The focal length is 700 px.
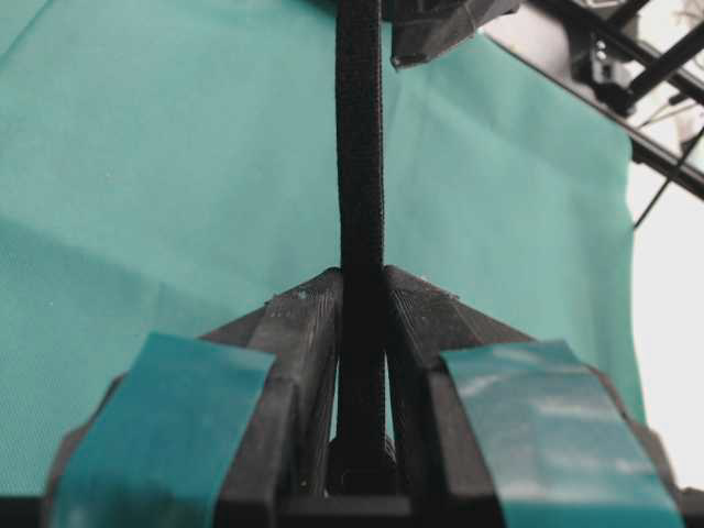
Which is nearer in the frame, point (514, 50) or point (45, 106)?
point (45, 106)

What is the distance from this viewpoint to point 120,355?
1.195 feet

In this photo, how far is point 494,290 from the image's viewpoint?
20.93 inches

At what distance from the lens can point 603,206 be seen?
0.678 m

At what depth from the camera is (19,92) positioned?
1.367ft

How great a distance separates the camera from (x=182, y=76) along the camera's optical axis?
0.486 metres

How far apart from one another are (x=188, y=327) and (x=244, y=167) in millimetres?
131

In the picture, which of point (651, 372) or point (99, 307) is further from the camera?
point (651, 372)

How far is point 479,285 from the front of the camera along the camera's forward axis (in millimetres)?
527

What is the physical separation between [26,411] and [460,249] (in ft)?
1.074

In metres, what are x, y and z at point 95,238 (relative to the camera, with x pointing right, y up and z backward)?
(-0.138, 0.012, -0.393)

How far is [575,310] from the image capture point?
0.573 metres

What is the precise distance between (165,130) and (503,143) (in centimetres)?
32.0

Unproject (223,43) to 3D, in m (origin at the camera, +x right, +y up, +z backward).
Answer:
(-0.086, 0.159, -0.516)

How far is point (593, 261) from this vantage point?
623 millimetres

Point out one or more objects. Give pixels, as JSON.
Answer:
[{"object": "strap", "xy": [360, 208]}]

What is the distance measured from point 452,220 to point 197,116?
21.0cm

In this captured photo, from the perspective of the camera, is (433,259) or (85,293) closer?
(85,293)
